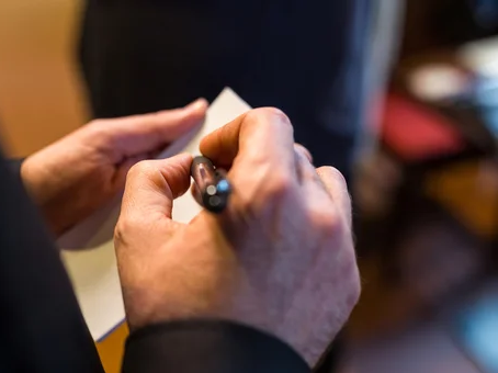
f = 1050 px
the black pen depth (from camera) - 0.490 m.
